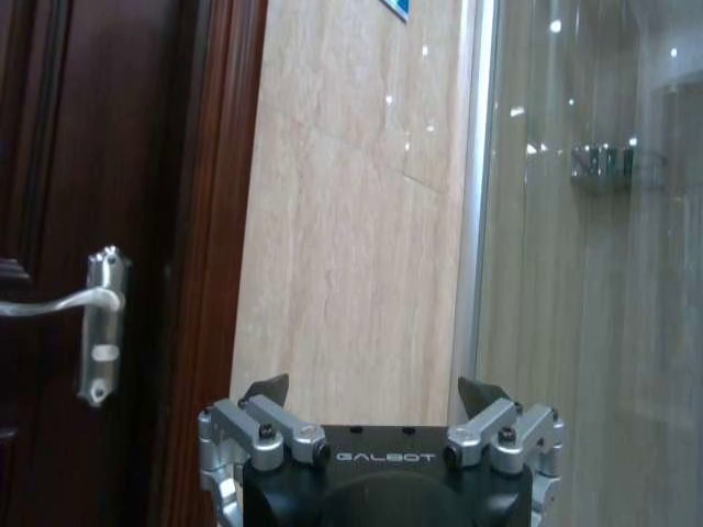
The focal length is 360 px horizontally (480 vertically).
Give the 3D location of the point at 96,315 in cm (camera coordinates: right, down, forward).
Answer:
(-30.3, 4.1, 41.1)

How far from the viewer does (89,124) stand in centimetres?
42.2

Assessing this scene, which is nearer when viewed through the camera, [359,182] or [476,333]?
[359,182]

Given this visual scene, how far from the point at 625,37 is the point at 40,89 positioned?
0.886m

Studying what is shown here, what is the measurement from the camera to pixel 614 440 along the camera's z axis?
1.859 ft

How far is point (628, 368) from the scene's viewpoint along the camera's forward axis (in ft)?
1.851

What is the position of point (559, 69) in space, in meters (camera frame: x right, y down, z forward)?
(0.396, -0.293, 0.697)

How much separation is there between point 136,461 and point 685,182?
2.640ft

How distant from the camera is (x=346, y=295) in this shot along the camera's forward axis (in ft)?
1.809

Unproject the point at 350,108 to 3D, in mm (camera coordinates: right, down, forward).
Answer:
(-10, -189, 560)

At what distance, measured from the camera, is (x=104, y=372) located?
420 millimetres

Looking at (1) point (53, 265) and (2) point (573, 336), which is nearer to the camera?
(1) point (53, 265)

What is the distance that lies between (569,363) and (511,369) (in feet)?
0.332

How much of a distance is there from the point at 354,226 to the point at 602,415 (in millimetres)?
468

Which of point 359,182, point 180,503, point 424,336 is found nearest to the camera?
point 180,503

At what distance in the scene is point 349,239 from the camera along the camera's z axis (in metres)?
0.556

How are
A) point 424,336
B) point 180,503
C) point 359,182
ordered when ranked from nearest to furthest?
point 180,503
point 359,182
point 424,336

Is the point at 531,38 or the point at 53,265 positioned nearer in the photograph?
the point at 53,265

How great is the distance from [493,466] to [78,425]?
48.4 centimetres

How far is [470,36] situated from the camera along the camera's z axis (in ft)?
2.541

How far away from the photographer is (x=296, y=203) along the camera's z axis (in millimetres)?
494

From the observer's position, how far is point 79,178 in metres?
0.417

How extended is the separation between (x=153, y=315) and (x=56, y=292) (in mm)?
101
